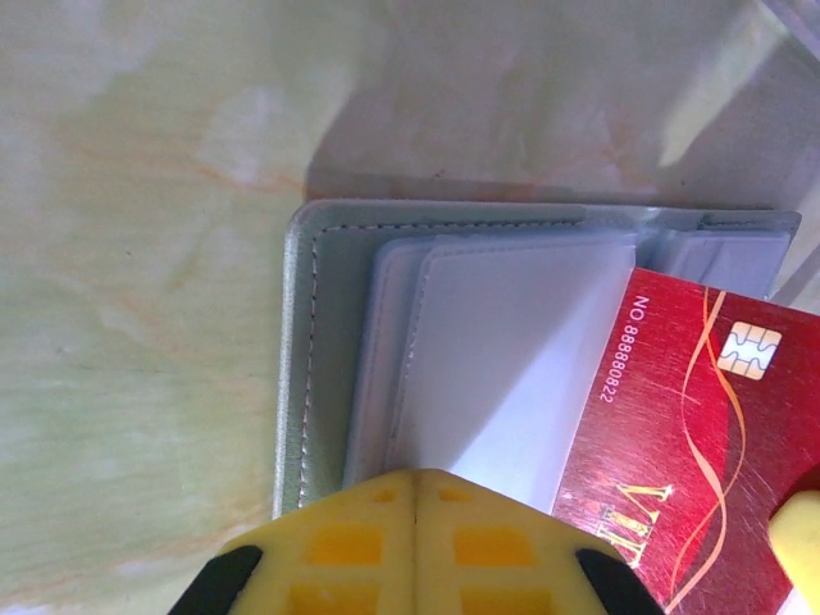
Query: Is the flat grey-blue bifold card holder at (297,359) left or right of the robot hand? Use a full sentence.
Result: Horizontally, the flat grey-blue bifold card holder at (297,359) is offset from the gripper to the left.
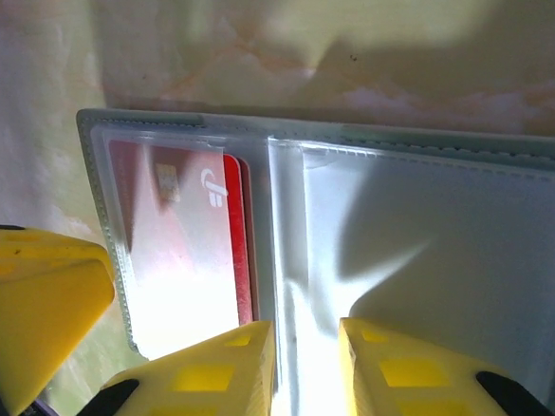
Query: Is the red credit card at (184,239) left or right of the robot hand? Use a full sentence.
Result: Horizontally, the red credit card at (184,239) is offset from the gripper to the left.
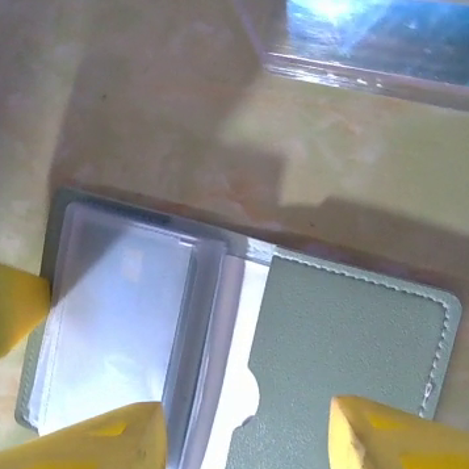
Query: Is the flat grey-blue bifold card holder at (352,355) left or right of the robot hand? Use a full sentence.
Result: Horizontally, the flat grey-blue bifold card holder at (352,355) is offset from the gripper to the right.
